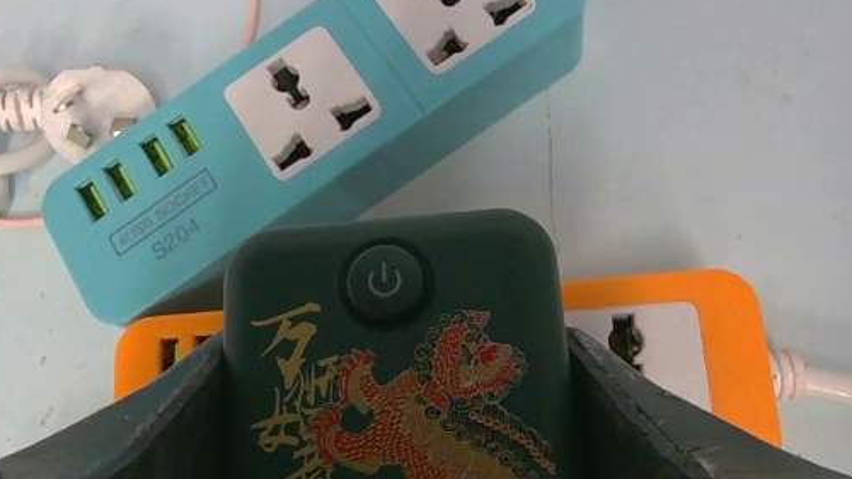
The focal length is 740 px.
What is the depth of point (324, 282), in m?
0.117
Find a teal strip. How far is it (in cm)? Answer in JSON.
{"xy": [343, 108], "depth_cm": 19.5}
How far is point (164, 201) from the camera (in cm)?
19.6
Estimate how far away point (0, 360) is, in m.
0.228
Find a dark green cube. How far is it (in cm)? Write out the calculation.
Location: (394, 440)
Opposite edges: (228, 401), (570, 382)
Span in pixels = √((570 - 228)² + (401 - 382)²) = 343 px
True span ≈ 5.3 cm
Distance = focal length × true span / span in pixels = 740 × 5.3 / 343 = 11.4 cm
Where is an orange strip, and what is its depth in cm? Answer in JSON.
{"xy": [689, 338], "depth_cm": 16.5}
